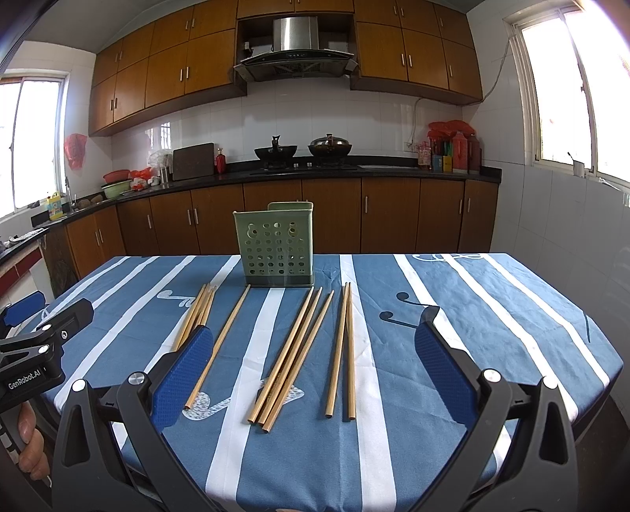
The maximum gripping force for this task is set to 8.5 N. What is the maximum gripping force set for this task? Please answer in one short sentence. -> The maximum gripping force is set to 8.5 N.
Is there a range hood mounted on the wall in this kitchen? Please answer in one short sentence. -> Yes, a range hood is mounted on the wall.
Which has the larger distance to the camera, the worktop at (x=492, y=315) or the spot at pixel (x=368, y=225)? -> spot at pixel (x=368, y=225)
how far is the worktop at (x=492, y=315) from the spot at pixel (x=412, y=330) in real life
Use m. Digits only. -> 0.16
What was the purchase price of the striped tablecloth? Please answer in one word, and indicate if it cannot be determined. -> Unknown
camera to the spot at pixel (x=200, y=188) distance pls
Use m. Digits only. -> 1.43
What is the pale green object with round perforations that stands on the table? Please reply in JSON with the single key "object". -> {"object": "basket"}
Kindly provide the distance between the spot at pixel (x=148, y=179) and the spot at pixel (x=391, y=320). Use m. Digits only. -> 2.35
